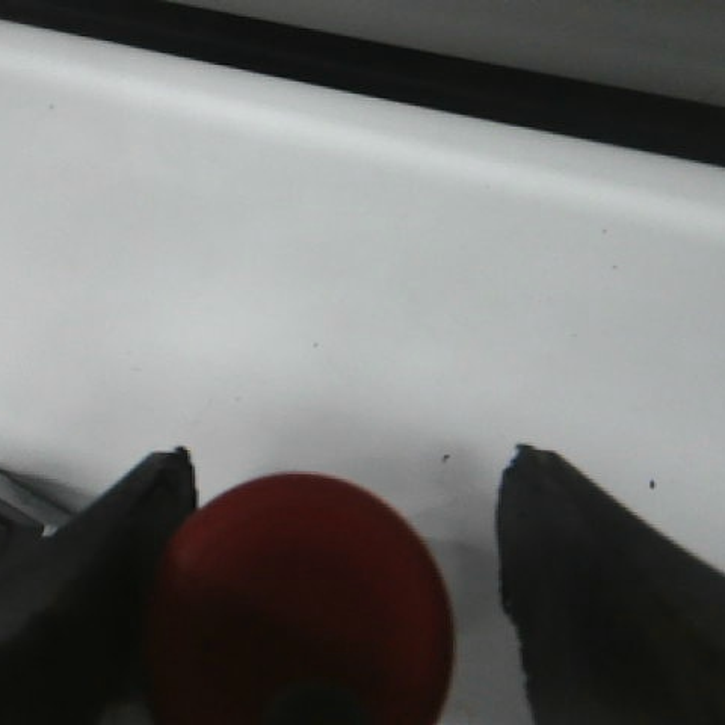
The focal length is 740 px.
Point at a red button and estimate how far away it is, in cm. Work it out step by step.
Pixel: (298, 607)
Endpoints: (153, 599), (446, 599)
Size in pixels = 446 - 153 = 293 px
Real size ≈ 3.7 cm
Depth = focal length * real size / size in pixels = 740 * 3.7 / 293 = 9.3 cm
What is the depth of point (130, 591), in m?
0.093
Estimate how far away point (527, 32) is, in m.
0.167
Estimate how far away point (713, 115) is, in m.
0.178
